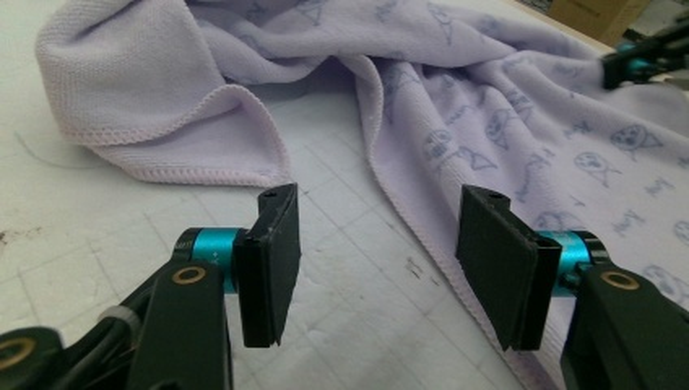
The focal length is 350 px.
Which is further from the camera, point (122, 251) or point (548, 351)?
point (122, 251)

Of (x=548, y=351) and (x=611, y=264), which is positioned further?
(x=548, y=351)

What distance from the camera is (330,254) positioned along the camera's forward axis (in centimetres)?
14.0

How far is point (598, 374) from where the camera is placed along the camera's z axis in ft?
0.20

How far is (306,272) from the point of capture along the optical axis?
132 millimetres

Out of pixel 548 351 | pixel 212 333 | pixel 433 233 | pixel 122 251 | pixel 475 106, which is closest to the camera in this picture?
pixel 212 333

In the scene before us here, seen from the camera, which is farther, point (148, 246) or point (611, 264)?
point (148, 246)

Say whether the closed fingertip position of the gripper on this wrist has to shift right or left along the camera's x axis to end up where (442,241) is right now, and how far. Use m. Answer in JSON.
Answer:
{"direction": "right", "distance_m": 0.032}

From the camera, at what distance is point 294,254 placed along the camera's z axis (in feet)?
0.30

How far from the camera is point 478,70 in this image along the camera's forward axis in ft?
0.79

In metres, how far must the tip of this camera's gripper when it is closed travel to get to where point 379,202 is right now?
0.05

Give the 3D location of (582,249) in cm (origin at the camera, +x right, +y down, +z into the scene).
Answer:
(5.1, 1.2, 7.5)

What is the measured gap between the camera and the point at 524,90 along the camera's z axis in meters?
0.24

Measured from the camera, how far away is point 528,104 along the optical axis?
0.23m

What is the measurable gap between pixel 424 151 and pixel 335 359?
0.10 m

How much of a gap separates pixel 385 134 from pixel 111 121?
0.13 m

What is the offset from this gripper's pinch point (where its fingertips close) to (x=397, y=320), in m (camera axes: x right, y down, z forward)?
(0.009, 0.038, 0.013)

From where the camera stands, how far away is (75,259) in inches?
4.65

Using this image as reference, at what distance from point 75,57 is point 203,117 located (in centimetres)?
5.1

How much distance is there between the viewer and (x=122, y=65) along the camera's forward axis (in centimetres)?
13.8

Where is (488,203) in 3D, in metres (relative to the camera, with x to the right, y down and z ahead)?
(0.036, 0.002, 0.087)

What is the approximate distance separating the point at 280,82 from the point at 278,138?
1.60 inches

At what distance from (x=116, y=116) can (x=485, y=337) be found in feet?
0.55

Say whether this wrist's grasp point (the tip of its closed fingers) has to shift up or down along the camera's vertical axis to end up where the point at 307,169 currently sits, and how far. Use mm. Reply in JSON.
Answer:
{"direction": "up", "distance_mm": 19}

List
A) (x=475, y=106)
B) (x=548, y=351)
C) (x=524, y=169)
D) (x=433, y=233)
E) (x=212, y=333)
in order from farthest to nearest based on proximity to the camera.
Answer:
1. (x=475, y=106)
2. (x=524, y=169)
3. (x=433, y=233)
4. (x=548, y=351)
5. (x=212, y=333)

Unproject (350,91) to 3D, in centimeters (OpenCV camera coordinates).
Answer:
(0.3, -6.4, 22.0)
